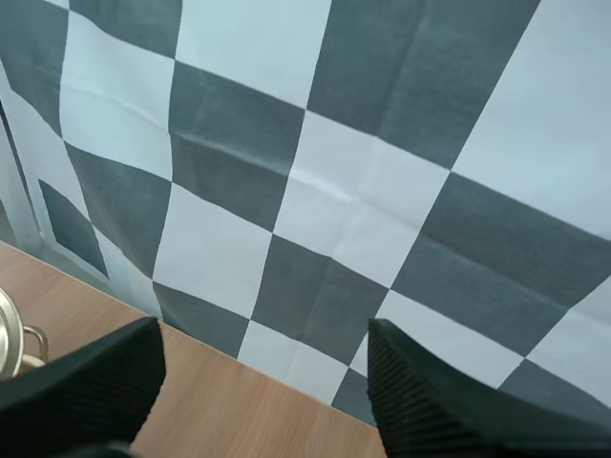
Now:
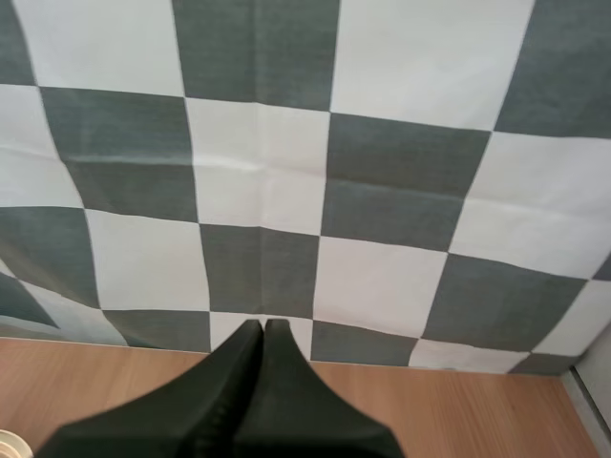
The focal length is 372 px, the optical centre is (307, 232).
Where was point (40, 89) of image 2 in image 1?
[175, 63]
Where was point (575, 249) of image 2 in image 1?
out of view
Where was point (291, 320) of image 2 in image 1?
[327, 358]
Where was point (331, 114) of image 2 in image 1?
[451, 173]
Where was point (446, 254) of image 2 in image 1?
[522, 358]
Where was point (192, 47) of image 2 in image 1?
[332, 64]
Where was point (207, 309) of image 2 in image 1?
[248, 317]
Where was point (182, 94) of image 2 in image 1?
[305, 107]
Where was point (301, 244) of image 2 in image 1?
[366, 290]
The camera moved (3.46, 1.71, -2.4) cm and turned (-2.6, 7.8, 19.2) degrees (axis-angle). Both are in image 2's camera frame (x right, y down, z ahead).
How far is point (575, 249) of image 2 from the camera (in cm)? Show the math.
In image 1: out of view, so can't triangulate
Estimated depth ~ 41.2 cm
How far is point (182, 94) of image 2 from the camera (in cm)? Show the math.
In image 1: (305, 107)
Lens distortion: small
Without the rotation = (305, 107) rotated by (2.6, -7.8, -19.2) degrees = (209, 102)
Parallax in x = 209 - 182 = 27 px
Pixels from centre = 209 - 307 = -98 px
Depth = (focal length * move right - pixels from centre * move ahead) / parallax = (372 * 3.46 - (-98) * (-2.4)) / 27 = (1287.12 - 235.2) / 27 = 1051.92 / 27 = 39.0 cm
